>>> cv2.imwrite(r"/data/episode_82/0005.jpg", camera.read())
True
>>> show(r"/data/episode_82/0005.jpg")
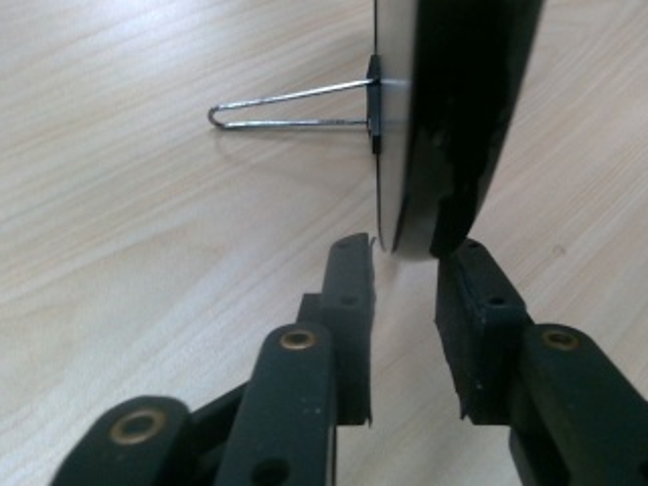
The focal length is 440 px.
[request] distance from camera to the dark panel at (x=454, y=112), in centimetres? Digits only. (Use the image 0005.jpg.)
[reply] 4.8
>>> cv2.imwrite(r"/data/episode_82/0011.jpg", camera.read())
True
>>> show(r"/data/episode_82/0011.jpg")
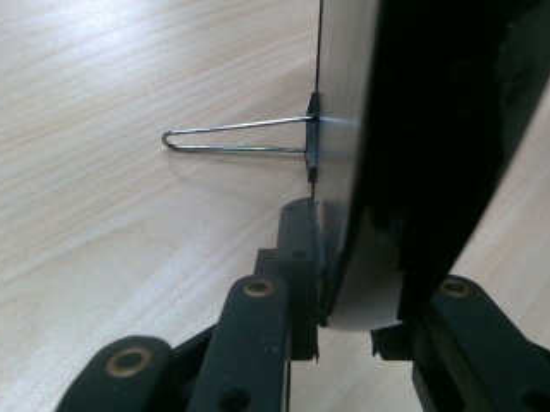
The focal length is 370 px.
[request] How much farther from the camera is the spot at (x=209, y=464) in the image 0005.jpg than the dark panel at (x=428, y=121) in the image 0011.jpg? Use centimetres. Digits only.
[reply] 2.1
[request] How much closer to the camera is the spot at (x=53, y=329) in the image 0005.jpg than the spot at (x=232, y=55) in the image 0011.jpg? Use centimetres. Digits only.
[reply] 6.8
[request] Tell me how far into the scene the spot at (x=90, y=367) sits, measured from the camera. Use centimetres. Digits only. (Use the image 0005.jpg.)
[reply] 15.2
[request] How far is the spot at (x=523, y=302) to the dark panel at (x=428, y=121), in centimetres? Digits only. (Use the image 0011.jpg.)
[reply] 18.2
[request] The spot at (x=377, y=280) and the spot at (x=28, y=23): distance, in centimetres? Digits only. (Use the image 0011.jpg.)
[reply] 24.1
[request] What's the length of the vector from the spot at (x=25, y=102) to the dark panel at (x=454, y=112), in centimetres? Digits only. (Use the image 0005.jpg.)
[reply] 20.7
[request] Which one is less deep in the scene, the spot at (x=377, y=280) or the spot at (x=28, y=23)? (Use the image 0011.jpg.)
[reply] spot at (x=377, y=280)
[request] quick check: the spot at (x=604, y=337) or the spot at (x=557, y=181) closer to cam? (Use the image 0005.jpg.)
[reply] spot at (x=604, y=337)
